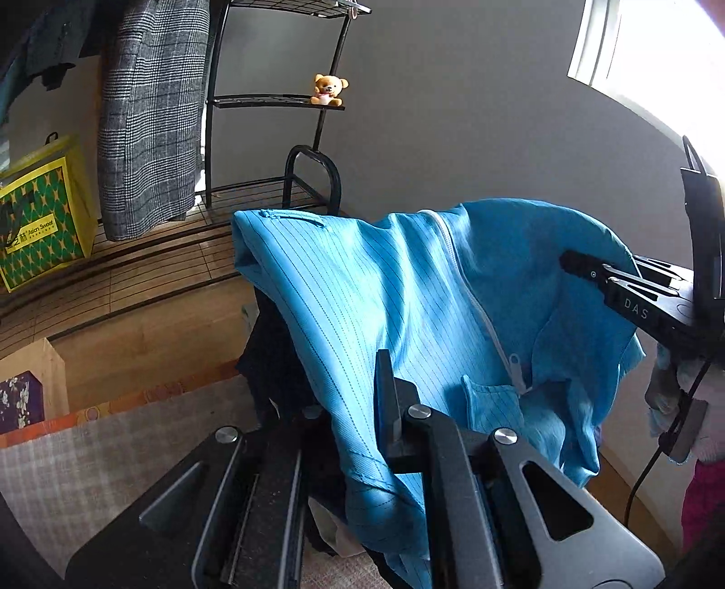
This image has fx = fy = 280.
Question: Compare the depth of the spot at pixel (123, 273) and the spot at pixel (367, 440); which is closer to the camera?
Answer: the spot at pixel (367, 440)

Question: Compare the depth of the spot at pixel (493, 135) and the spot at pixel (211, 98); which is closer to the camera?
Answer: the spot at pixel (211, 98)

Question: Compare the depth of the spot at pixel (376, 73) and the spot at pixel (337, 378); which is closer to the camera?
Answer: the spot at pixel (337, 378)

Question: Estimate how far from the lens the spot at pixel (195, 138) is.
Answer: 47.4 cm

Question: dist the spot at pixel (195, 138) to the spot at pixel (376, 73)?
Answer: 90.1 cm

